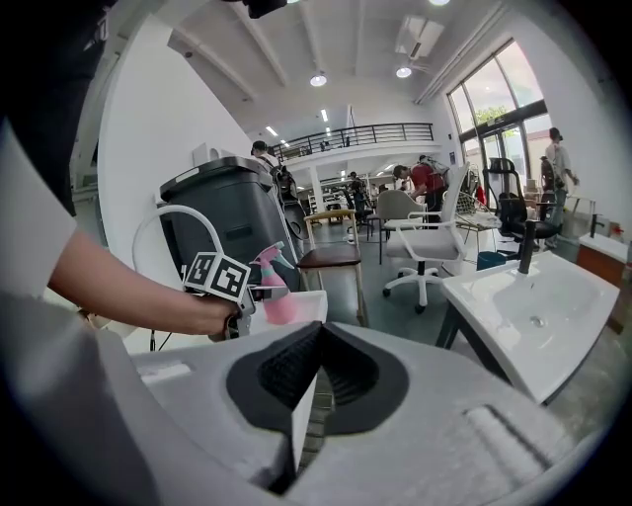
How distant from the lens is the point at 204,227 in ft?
1.90

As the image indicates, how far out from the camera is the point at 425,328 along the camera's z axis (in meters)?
0.71

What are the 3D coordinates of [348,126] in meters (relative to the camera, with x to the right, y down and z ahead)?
(1.085, -4.646, 4.666)

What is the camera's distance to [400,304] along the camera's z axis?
3.170 feet

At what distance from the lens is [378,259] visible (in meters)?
1.80

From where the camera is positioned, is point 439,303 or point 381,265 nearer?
point 439,303

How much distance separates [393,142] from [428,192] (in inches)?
177.01

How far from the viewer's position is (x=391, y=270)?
4.813 feet

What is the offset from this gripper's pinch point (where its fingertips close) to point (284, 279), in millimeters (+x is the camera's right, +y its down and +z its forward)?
(-171, 99, 647)

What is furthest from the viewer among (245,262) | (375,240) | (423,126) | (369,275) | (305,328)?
(423,126)

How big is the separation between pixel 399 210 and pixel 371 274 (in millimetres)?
680

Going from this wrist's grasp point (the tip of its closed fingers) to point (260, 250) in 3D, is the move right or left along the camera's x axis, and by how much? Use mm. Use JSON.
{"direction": "left", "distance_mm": 264}

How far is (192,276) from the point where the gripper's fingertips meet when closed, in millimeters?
222

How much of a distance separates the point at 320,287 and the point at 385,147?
5.76 meters

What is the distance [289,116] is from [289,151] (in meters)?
1.39

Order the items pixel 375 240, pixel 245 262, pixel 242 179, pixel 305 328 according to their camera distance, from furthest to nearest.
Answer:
pixel 375 240
pixel 245 262
pixel 242 179
pixel 305 328

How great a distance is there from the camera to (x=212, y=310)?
0.20m

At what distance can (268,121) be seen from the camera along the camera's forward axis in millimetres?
4573

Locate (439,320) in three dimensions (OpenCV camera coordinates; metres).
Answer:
(0.744, 0.438, 0.723)

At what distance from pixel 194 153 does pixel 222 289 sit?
7.740ft

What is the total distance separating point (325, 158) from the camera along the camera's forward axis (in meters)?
5.08

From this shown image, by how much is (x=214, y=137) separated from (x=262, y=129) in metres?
4.51

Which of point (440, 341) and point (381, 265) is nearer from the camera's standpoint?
point (440, 341)

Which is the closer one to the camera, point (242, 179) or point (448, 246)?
point (242, 179)

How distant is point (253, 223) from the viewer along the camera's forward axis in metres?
0.63

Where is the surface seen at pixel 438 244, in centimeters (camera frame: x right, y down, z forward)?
(68.6, -3.0, 72.4)

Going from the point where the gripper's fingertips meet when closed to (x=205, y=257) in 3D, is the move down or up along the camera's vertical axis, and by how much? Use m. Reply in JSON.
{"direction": "up", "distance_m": 0.040}
